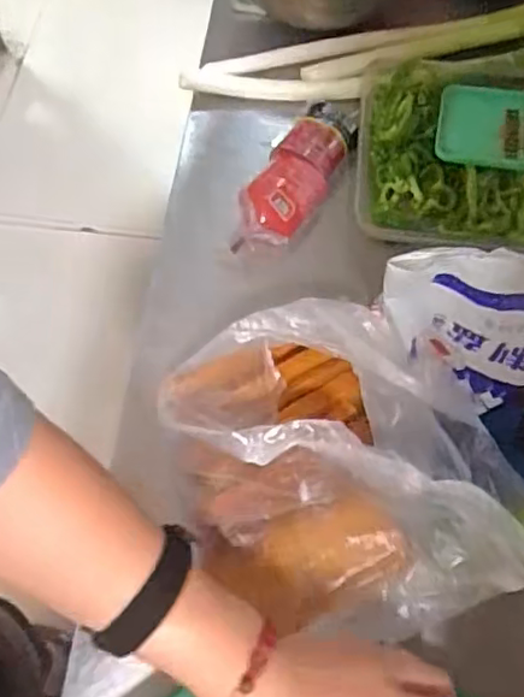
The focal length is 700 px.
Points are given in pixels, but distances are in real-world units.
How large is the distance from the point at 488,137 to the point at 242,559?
485mm

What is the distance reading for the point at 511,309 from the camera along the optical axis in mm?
451

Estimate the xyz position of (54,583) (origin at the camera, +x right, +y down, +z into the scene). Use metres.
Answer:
(-0.109, 0.122, 0.393)

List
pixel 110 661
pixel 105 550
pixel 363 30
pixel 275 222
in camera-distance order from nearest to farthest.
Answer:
pixel 105 550 → pixel 110 661 → pixel 275 222 → pixel 363 30

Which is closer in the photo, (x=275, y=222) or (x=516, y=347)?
(x=516, y=347)

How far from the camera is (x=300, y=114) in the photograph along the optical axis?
753 mm

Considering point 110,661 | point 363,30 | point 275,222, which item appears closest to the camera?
point 110,661

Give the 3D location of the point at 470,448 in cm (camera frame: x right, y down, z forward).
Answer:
(15.7, 7.3, 53.1)

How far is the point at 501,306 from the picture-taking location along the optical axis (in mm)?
449

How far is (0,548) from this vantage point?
382 millimetres

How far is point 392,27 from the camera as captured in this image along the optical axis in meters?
0.818

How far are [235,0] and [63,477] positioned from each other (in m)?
0.653

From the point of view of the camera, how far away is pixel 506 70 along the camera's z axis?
2.559 ft

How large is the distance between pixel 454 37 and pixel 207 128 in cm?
33.6

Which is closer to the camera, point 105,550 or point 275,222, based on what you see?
point 105,550

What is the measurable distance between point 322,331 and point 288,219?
186mm

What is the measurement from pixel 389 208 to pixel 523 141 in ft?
0.536

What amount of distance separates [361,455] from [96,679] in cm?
25.2

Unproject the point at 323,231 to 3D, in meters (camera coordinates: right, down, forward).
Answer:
(0.061, -0.116, 0.674)

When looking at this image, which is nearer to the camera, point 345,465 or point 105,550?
point 105,550

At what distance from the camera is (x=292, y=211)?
66.6 centimetres

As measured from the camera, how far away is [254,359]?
55.5cm

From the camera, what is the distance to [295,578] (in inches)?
20.20
